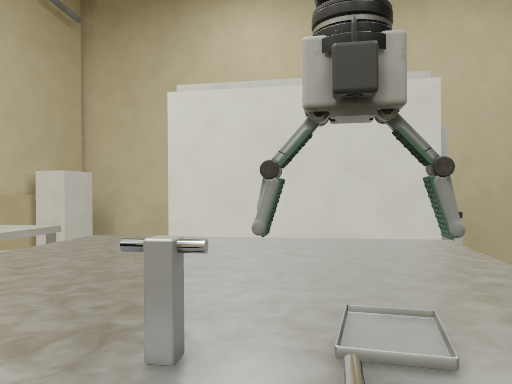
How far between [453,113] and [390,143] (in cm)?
318.4

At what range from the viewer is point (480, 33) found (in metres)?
5.459

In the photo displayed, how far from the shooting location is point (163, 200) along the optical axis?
20.583 feet

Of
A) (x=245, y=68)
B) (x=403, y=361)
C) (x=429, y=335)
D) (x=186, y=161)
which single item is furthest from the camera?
(x=245, y=68)

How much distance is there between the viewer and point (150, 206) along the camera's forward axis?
6312 mm

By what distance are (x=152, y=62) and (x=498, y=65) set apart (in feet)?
15.913

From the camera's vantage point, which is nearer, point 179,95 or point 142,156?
point 179,95

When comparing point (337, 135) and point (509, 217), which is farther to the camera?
point (509, 217)

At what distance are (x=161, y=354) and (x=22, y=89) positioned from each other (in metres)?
5.694

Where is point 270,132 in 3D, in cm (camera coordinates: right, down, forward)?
(10.8, -44.3, 307.3)

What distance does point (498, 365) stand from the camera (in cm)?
44.8

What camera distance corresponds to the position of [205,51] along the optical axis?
6147 millimetres

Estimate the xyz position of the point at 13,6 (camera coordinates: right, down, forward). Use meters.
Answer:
(-2.958, -2.263, 5.040)

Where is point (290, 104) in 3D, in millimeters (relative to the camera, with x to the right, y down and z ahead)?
(254, -645, 3046)

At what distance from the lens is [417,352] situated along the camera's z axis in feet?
1.569

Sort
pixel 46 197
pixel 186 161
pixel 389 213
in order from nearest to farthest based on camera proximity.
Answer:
pixel 389 213
pixel 186 161
pixel 46 197

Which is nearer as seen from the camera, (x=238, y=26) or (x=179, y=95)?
(x=179, y=95)

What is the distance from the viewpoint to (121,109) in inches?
251.78

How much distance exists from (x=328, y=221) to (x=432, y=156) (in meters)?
2.726

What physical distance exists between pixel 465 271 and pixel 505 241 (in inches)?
207.15

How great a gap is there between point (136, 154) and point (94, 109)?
100.7 cm

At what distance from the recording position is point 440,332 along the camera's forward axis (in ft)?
1.774

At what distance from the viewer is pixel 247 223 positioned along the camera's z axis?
122.33 inches
